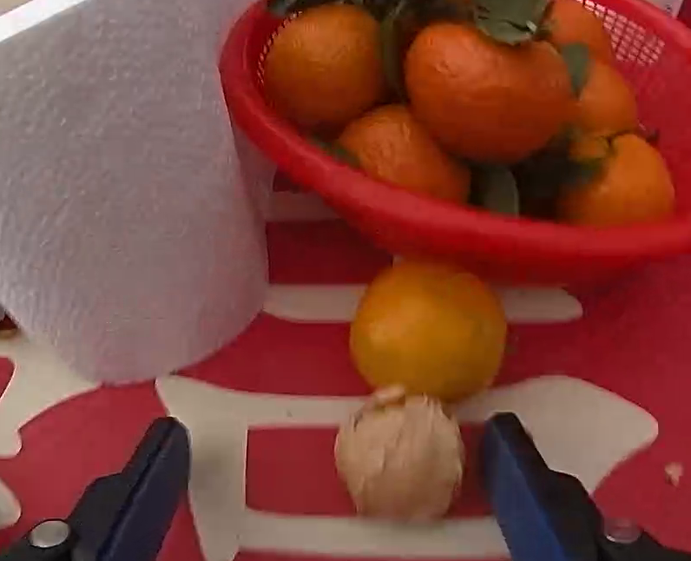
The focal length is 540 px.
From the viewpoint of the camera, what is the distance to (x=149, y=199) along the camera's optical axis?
0.099m

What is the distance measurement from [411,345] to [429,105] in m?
0.055

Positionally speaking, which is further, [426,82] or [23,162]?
[426,82]

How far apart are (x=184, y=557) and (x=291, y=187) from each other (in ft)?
0.393

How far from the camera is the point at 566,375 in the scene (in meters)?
0.133

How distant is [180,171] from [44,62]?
0.124ft

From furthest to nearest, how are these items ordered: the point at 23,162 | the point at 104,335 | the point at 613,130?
the point at 613,130, the point at 104,335, the point at 23,162

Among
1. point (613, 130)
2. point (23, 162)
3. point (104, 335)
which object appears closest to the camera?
point (23, 162)

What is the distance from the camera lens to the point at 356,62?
0.425 feet

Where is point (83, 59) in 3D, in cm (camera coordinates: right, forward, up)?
(-4.1, 7.1, 3.5)

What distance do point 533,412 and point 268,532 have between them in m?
0.071

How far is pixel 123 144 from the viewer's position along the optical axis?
0.087 m

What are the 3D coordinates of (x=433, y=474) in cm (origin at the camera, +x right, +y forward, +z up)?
(1.7, 9.8, -3.8)

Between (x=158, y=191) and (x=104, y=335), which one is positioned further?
(x=104, y=335)

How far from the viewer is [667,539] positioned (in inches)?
4.06

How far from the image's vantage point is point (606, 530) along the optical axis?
0.073 meters

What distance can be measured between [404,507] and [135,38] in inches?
3.91

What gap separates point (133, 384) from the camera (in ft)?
0.446

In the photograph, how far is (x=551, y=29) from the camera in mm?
164

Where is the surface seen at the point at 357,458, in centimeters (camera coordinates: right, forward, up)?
(0.2, 10.3, -3.6)

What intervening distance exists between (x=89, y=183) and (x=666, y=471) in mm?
148

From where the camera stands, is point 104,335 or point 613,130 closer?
point 104,335

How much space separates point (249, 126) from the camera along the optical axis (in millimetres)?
120
